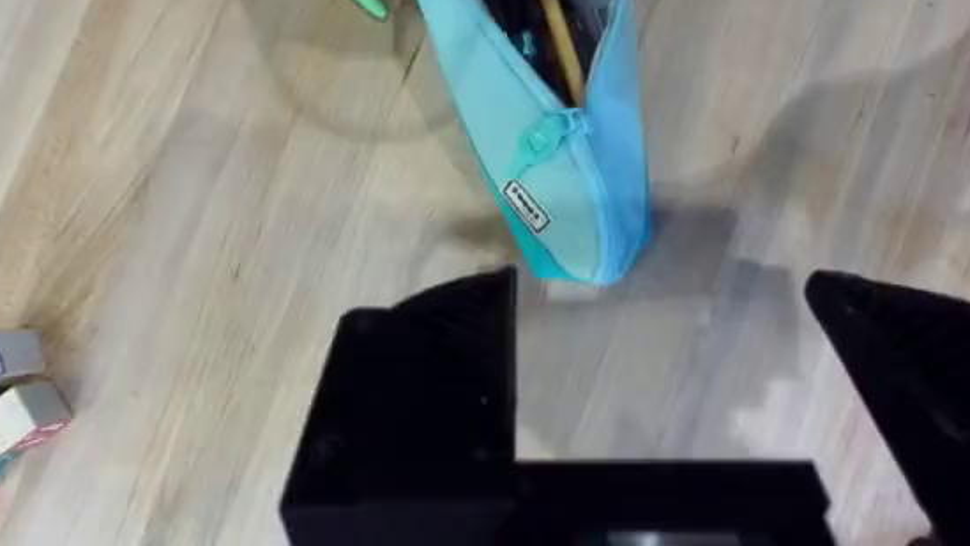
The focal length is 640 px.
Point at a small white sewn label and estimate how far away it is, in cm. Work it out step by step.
Pixel: (525, 207)
Edges: (507, 185), (545, 227)
Span in pixels = √((545 − 507)² + (227 − 185)²) = 57 px
Physical span ≈ 3.1 cm
Depth = focal length × physical span / span in pixels = 640 × 3.1 / 57 = 34.8 cm
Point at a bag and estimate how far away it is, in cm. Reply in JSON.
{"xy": [560, 154], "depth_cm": 31.7}
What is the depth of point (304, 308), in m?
0.410
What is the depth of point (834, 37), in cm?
39.6
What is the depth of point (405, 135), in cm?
41.4
